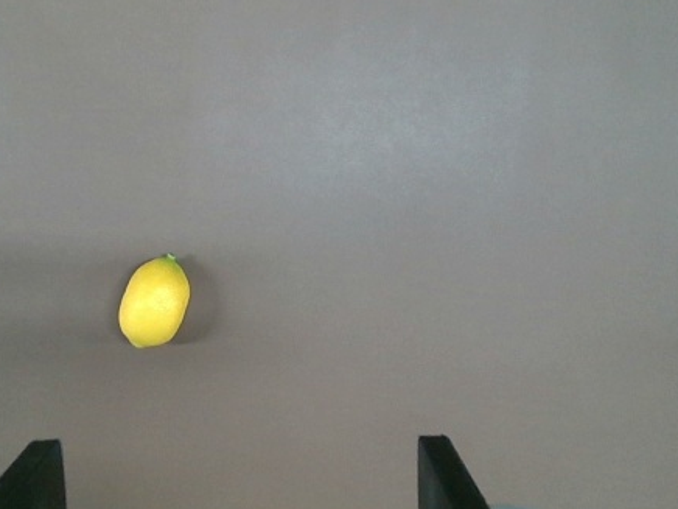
Question: Estimate depth: the surface at (297,83). (Unit: m)
Answer: About 0.586m

Question: I want to know how far the surface at (461,52) is from the surface at (653,81). (Unit: m)
Answer: About 0.198m

Question: Give the depth of the surface at (513,72) relative to the camera. (Unit: m)
Answer: About 0.608m

Question: distance camera the surface at (25,366)
(Unit: m)
Answer: About 0.594m

Question: I need the actual distance from the surface at (297,83) to the surface at (345,489), not the on-screen one. (Unit: m)
Answer: About 0.424m

Question: How far away does the surface at (476,366) sit from the point where this was shot, in m?
Answer: About 0.645m

Question: What is the depth value of the surface at (461,52), in m?
Answer: About 0.600m

Question: I'm wondering how far the surface at (513,72) is from the surface at (25,366). (Unit: m)
Answer: About 0.577m

